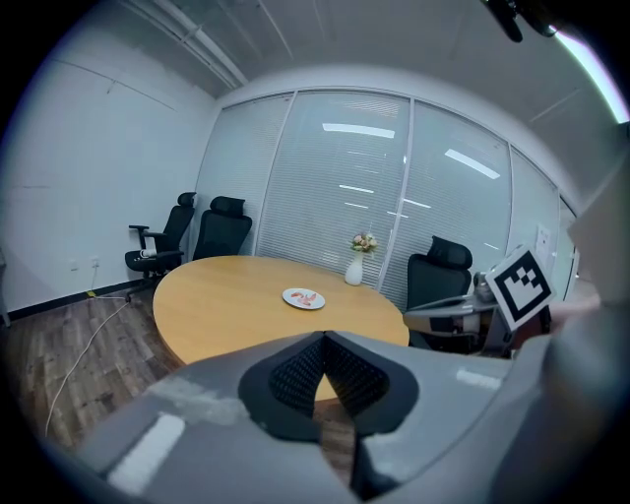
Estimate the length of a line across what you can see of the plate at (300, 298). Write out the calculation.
Actual span ≈ 15.3 cm
Edges: (281, 295), (324, 302)
Apparent span = √((324 - 281)² + (302 - 295)²) = 44 px
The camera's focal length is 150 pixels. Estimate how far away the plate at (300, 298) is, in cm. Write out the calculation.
Distance from the camera = focal length × actual span / apparent span = 150 × 15.3 / 44 = 52.2 cm
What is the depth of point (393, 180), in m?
0.93
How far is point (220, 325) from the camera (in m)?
0.28
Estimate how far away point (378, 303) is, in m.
0.63
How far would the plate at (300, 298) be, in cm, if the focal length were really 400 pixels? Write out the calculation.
Distance from the camera = focal length × actual span / apparent span = 400 × 15.3 / 44 = 139.1 cm
